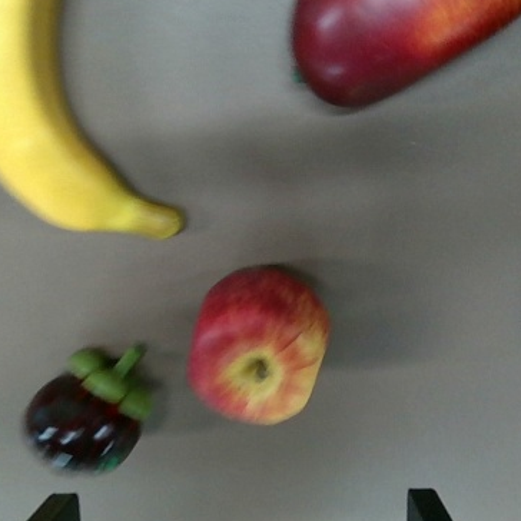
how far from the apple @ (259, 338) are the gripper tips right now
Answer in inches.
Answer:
3.7
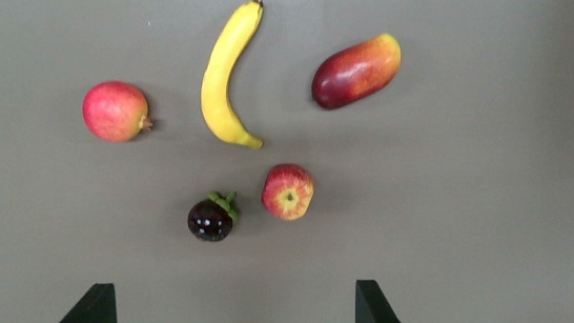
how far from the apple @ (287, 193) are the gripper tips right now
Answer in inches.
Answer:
13.7
